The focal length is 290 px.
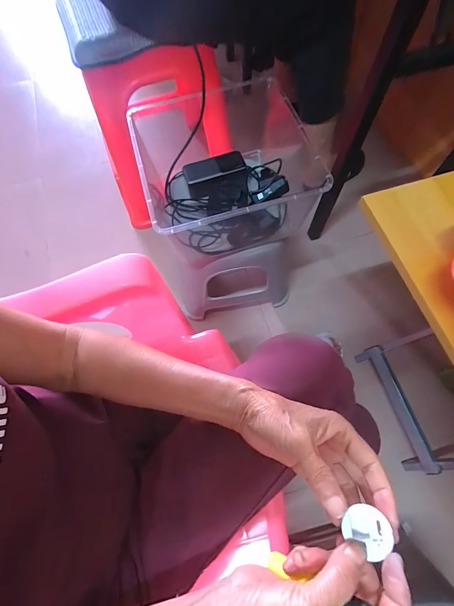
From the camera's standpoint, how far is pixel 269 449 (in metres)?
0.27

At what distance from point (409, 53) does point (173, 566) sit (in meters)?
0.77

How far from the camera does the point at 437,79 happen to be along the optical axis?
0.77 meters

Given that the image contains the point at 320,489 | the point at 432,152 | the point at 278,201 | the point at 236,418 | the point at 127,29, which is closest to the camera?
the point at 320,489

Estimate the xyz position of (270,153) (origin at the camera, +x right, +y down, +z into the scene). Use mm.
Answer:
(109, -372, 733)

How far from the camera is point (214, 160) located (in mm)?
638

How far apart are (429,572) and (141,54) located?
107.5 centimetres

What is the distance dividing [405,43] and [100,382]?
0.65 m

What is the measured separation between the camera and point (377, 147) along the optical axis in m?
0.95

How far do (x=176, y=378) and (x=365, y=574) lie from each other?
208 mm

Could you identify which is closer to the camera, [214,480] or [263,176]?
[214,480]

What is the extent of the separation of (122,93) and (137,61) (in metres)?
0.09

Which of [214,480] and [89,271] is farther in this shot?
[89,271]

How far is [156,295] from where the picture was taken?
384 millimetres

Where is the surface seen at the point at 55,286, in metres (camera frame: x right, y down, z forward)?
(-0.214, -0.021, 0.367)

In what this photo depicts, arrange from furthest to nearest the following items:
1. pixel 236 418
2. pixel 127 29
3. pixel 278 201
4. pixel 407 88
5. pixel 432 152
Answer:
pixel 432 152 > pixel 407 88 > pixel 127 29 > pixel 278 201 > pixel 236 418

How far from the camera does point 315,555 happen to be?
0.21 meters

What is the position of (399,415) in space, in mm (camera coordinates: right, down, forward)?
(441, 287, 752)

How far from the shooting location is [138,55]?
60.9cm

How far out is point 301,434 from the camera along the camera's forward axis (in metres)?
0.24

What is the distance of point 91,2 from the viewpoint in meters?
0.59

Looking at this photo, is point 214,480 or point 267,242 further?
point 267,242

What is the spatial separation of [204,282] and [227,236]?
0.15 meters
